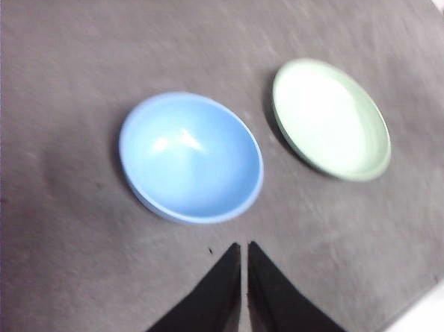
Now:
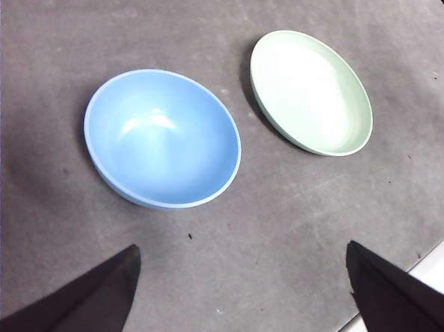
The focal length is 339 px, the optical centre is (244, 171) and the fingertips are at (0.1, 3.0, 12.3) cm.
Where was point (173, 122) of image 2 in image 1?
[201, 143]
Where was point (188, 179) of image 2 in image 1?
[213, 196]
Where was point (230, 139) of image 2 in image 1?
[253, 160]
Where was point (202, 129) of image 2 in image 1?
[227, 150]
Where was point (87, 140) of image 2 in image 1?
[122, 156]
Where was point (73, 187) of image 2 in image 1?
[104, 200]
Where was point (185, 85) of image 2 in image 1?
[213, 109]
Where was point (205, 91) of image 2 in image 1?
[232, 115]
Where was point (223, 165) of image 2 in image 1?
[245, 184]
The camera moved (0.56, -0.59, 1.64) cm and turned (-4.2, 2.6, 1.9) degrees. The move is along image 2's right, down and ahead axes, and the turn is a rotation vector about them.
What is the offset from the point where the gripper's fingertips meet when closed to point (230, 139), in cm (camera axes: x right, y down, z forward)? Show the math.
Match in image 1: (253, 160)
Lens distortion: small
Without the rotation = (253, 160) rotated by (4.2, -2.6, -1.9) degrees = (237, 135)
Disparity in x = 237 − 230 = 7 px, too small to triangulate
Depth ≈ 34.2 cm
Right of the camera = (x − centre x) × depth / focal length = (230 − 244) × 34.2 / 339 = -1.4 cm
Down from the camera = (y − centre y) × depth / focal length = (139 − 171) × 34.2 / 339 = -3.2 cm
Offset = (right, down, depth) − fingertips = (-1.4, -3.2, 34.2) − (0.1, 3.0, 12.3) = (-1.5, -6.2, 21.9) cm
Is that point where the fingertips would close? no
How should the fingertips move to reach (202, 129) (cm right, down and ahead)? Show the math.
Match in image 1: (227, 150)
Lens distortion: small
Without the rotation = (227, 150) rotated by (4.2, -2.6, -1.9) degrees = (210, 126)
Disparity in x = 210 − 202 = 8 px, too small to triangulate
Depth ≈ 35.4 cm
Right of the camera = (x − centre x) × depth / focal length = (202 − 244) × 35.4 / 339 = -4.4 cm
Down from the camera = (y − centre y) × depth / focal length = (129 − 171) × 35.4 / 339 = -4.4 cm
Offset = (right, down, depth) − fingertips = (-4.4, -4.4, 35.4) − (0.1, 3.0, 12.3) = (-4.5, -7.4, 23.1) cm
Is that point where the fingertips would close? no
